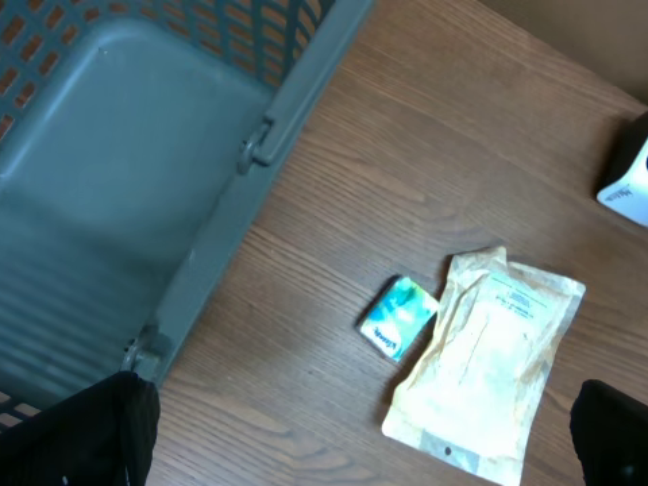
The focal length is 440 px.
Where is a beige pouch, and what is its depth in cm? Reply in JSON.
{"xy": [467, 397], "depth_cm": 43.6}
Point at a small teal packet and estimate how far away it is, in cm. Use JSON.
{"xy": [404, 309], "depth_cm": 44.0}
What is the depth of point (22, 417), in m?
0.34
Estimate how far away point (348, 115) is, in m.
0.49
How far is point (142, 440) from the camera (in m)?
0.10
